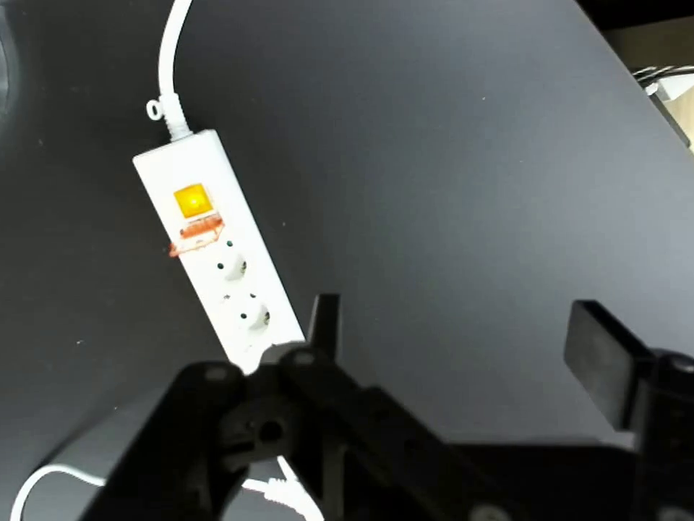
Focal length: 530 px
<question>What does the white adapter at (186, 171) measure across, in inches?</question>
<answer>2.2</answer>
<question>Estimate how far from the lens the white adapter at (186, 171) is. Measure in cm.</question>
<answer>34.8</answer>
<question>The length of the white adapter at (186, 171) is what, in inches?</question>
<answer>6.7</answer>
